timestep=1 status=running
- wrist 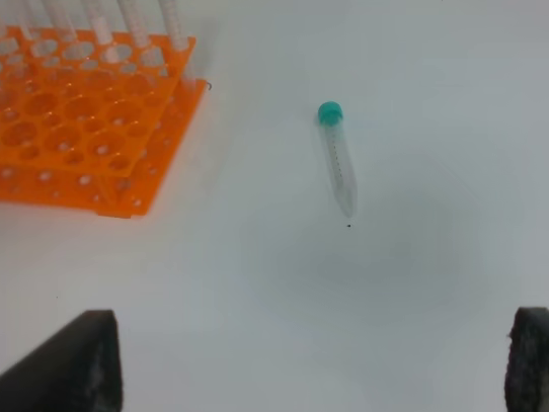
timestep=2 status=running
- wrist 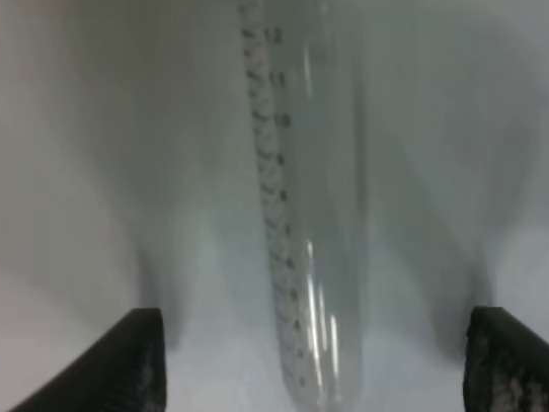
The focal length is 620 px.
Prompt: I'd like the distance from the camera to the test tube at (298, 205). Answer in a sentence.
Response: It's roughly 11.9 centimeters from the lens.

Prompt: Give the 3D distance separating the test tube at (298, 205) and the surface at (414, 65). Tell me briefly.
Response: 3.4 centimeters

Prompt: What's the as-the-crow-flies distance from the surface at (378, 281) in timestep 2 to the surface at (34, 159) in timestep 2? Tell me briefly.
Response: Straight line: 7.1 centimeters.

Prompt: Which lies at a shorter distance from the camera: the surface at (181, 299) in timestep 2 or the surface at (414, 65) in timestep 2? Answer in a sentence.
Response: The surface at (414, 65) in timestep 2 is closest.

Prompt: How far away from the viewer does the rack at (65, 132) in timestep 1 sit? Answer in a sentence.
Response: It's 44.8 centimeters away.

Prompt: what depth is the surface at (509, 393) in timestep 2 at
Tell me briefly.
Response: 10.9 centimeters.

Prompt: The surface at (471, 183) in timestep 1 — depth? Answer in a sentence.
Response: I'd say 46.3 centimeters.

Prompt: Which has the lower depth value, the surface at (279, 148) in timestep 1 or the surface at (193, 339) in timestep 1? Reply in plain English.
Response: The surface at (193, 339) in timestep 1, by the look of it.

